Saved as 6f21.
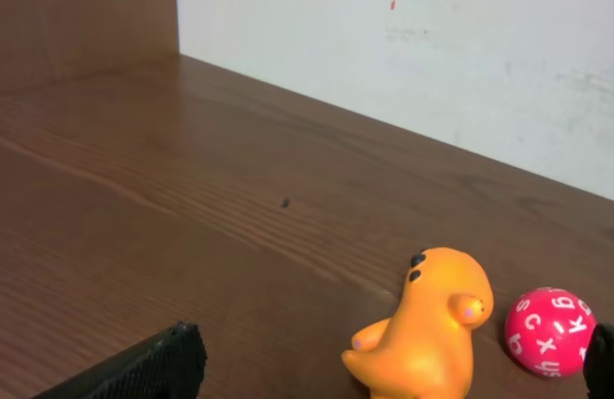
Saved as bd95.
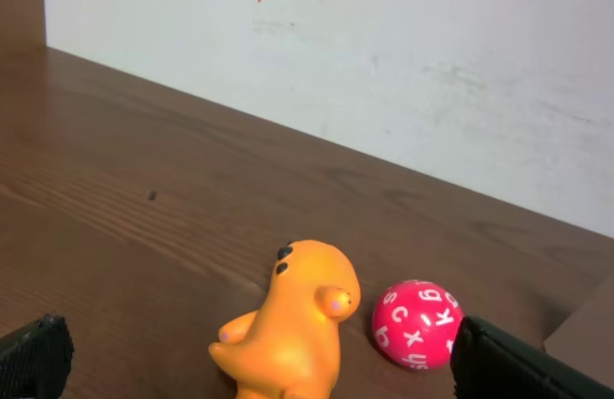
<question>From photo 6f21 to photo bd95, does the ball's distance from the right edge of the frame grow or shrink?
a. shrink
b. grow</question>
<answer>b</answer>
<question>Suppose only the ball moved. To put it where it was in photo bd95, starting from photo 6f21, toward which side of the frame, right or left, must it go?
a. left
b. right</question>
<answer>a</answer>
